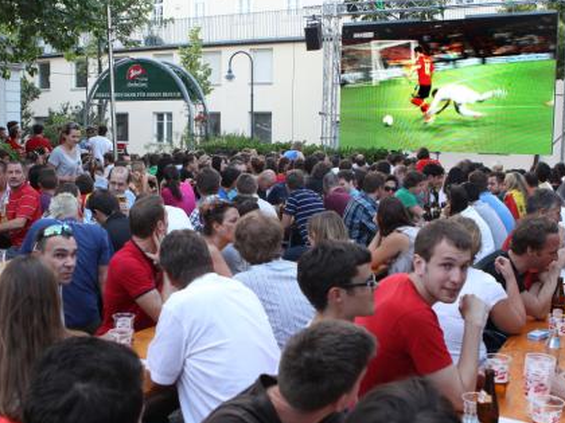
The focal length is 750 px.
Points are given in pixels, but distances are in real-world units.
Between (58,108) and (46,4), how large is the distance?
2625 centimetres

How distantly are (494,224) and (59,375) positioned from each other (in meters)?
6.30

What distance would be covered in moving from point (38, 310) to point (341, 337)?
125 cm

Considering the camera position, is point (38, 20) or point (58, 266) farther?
point (38, 20)

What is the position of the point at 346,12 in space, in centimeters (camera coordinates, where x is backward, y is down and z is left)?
(-2109, -558, -178)

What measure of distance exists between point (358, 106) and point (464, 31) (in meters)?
3.57

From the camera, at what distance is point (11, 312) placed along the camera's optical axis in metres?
2.86

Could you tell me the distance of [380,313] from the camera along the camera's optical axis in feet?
11.0

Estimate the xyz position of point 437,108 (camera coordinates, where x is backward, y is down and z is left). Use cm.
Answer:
(-2122, -290, -434)

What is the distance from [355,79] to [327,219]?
16459 mm

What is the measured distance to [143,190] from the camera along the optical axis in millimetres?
9602

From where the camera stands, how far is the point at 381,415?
162 cm

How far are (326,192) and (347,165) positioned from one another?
278cm

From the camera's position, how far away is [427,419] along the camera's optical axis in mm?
1610

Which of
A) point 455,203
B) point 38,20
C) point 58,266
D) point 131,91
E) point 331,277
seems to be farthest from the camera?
point 131,91

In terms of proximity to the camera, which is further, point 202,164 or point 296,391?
point 202,164

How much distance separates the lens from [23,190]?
7961mm

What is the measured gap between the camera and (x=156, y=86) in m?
19.9

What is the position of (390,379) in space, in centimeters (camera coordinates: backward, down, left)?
(-337, 75, -48)

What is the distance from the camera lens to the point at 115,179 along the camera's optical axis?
28.3 feet

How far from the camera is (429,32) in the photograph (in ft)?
67.9

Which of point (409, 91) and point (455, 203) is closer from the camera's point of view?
point (455, 203)

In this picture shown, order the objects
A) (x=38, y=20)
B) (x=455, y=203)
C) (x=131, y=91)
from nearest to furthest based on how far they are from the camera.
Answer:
(x=455, y=203) → (x=38, y=20) → (x=131, y=91)
